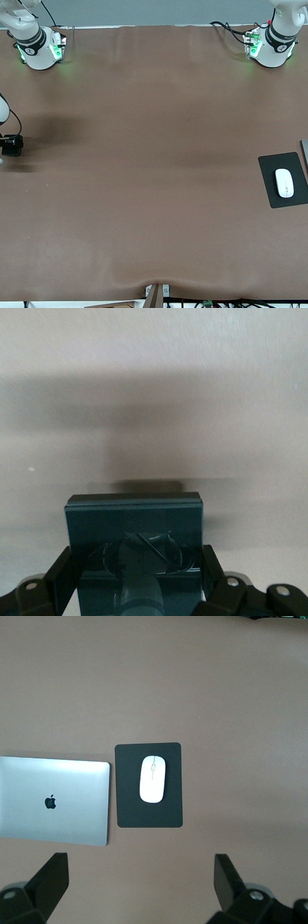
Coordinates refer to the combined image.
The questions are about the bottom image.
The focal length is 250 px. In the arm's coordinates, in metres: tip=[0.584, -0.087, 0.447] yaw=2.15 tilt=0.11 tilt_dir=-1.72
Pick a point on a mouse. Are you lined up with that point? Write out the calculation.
Mouse: pixel (152, 779)
Going straight down, the gripper lands at: (168, 795)
Gap right in the picture ≈ -0.038 m
Gap up in the picture ≈ 0.041 m
Picture right, in the arm's axes = (cos(yaw), sin(yaw)) = (cos(2.15), sin(2.15)) = (-0.547, 0.837)
Picture up, in the arm's axes = (-sin(yaw), cos(yaw)) = (-0.837, -0.547)
Move = gap right * picture right + gap up * picture up = -0.038 * (-0.547, 0.837) + 0.041 * (-0.837, -0.547) = (-0.014, -0.054) m
Goal = tip + move = (0.584, -0.087) + (-0.014, -0.054) = (0.570, -0.141) m
Length of the move = sqrt((-0.014)^2 + (-0.054)^2) = 0.056 m
Lined up (within 0.02 m)? 0.056 >= 0.02, so no
